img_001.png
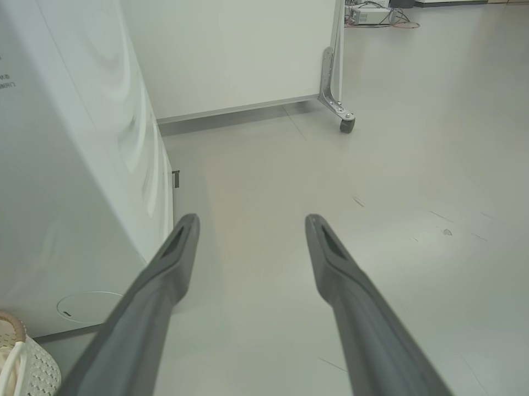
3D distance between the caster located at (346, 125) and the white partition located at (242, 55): 411 millimeters
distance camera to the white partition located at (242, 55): 879 millimeters
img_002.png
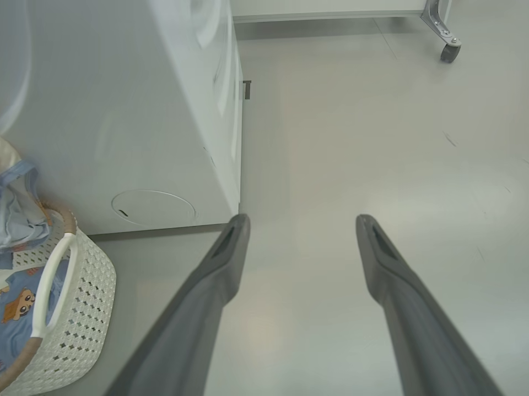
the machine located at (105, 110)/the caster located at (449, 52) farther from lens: The caster
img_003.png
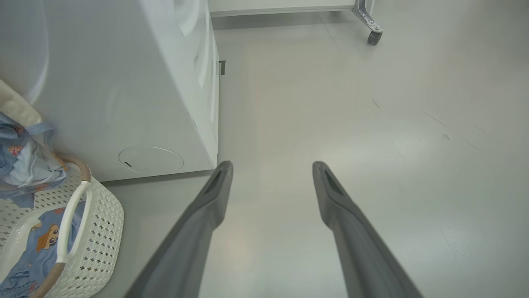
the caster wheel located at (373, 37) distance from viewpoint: 758 millimeters
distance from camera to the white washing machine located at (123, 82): 239 millimeters
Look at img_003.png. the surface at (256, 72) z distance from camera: 696 millimeters
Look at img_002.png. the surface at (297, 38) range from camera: 919 millimeters
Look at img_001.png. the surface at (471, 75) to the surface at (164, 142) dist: 1438 millimeters
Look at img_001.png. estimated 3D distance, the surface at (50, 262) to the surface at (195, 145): 716 millimeters
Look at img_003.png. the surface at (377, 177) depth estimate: 465 millimeters
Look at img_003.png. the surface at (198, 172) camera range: 473 millimeters
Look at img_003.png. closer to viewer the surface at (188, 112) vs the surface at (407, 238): The surface at (188, 112)
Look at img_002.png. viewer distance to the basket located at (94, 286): 359 millimeters
